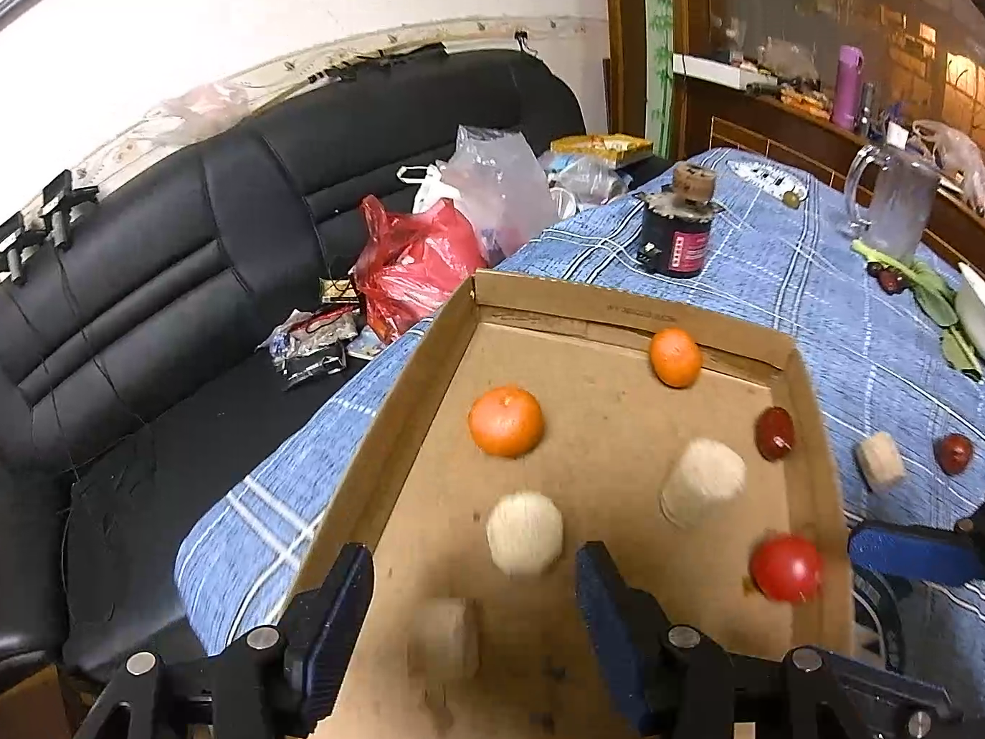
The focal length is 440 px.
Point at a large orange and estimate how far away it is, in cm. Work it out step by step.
Location: (506, 421)
Edges: (469, 435), (541, 410)
Apparent size = √((541 - 469)² + (435 - 410)²) = 76 px
True size ≈ 3.4 cm
Depth = focal length × true size / apparent size = 440 × 3.4 / 76 = 19.7 cm
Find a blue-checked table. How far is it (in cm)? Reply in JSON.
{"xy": [818, 304], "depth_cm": 27.6}
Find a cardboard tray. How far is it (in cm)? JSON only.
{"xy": [807, 426], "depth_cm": 18.2}
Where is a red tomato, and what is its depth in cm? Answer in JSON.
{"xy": [786, 568], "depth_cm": 14.0}
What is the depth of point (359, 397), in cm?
24.8
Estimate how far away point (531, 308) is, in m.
0.252
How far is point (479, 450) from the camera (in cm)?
21.3
